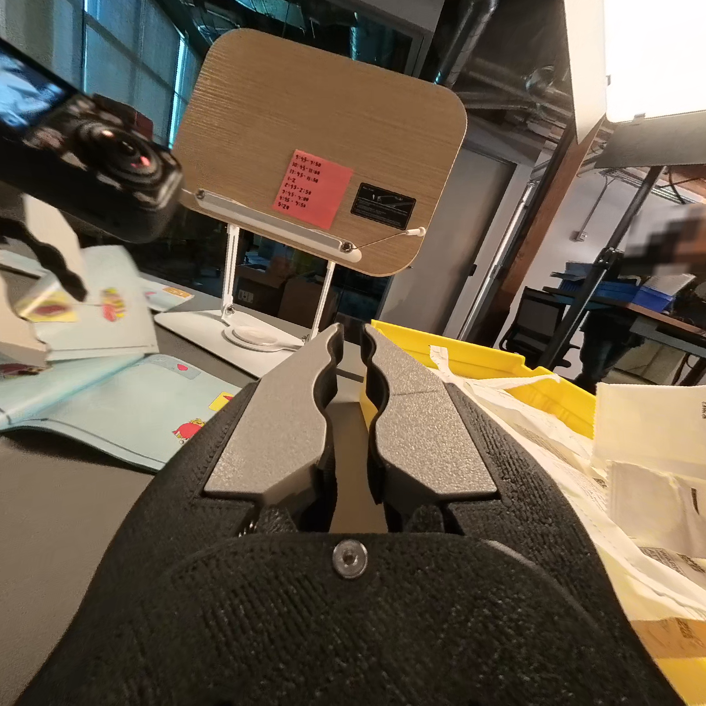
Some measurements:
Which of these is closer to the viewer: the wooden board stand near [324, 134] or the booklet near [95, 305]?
The booklet.
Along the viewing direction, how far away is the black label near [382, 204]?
35.3 cm.
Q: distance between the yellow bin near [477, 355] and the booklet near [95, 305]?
39.6 cm.
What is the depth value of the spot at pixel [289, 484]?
6.6 cm.
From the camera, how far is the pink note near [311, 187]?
36.1 cm.
